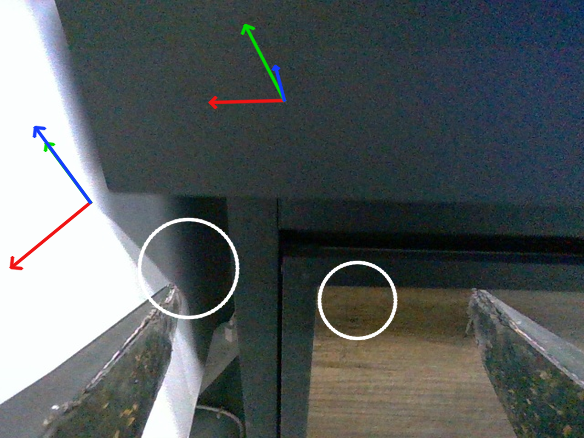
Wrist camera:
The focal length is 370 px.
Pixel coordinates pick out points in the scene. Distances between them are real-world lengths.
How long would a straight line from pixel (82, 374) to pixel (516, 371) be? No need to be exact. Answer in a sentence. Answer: It's about 4 inches.
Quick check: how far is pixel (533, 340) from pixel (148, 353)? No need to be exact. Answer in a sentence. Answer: The distance is about 3 inches.
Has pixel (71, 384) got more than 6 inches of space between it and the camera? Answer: no
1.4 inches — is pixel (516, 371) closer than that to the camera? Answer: no
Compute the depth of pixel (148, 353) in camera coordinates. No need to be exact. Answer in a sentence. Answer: Its depth is about 3 inches.
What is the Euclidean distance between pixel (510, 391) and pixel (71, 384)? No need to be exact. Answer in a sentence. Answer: It's about 4 inches.
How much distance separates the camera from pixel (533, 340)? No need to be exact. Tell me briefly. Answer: Estimated at 3 inches.
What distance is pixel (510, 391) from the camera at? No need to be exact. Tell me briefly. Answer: 3 inches, roughly.
